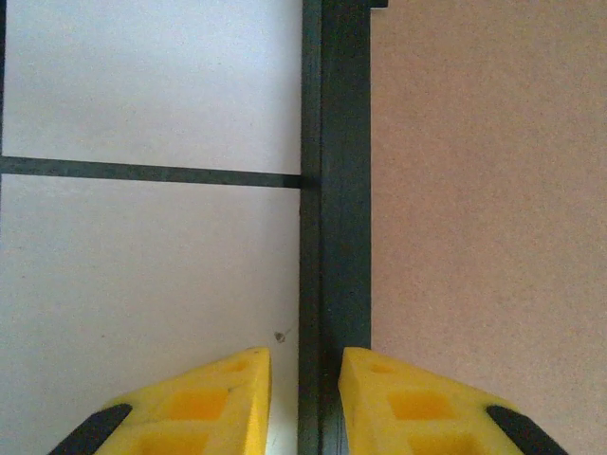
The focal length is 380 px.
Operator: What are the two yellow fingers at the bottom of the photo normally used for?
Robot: They are normally used for gripping and holding objects.
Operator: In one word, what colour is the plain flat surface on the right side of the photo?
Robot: Brown
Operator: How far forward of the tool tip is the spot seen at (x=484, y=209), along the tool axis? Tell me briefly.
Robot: 5.4 cm forward.
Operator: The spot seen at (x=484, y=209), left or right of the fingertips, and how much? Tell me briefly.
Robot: It comes to 6.3 cm to the right.
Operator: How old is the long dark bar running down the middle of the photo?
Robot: I can't tell from the photo how old the dark bar is.
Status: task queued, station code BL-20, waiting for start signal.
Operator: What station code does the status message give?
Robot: Station code BL-20
